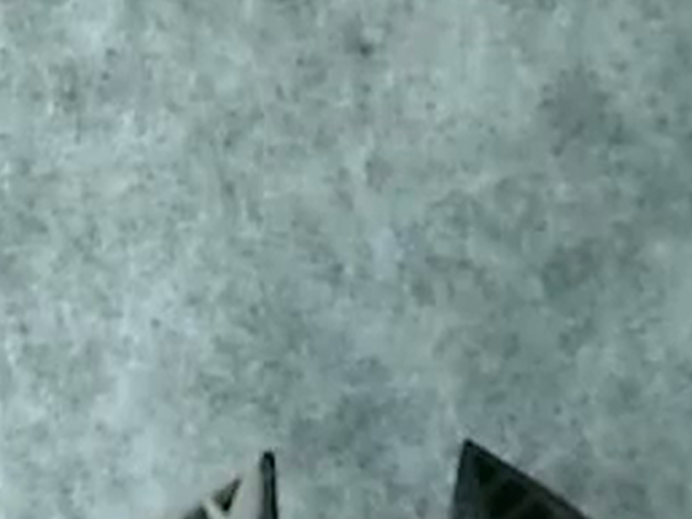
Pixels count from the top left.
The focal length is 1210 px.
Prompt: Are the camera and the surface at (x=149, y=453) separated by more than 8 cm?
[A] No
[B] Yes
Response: [B]

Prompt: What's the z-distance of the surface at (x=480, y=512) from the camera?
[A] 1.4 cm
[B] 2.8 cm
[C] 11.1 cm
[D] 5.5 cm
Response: [C]

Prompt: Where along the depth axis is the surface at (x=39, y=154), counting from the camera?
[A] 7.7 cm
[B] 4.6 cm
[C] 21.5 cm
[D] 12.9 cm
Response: [D]

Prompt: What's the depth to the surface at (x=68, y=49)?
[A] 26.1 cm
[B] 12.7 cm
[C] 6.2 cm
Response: [B]

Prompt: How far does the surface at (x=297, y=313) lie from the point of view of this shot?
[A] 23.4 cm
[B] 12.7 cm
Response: [B]

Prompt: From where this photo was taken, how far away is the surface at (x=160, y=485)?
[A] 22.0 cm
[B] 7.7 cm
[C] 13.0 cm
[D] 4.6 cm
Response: [C]

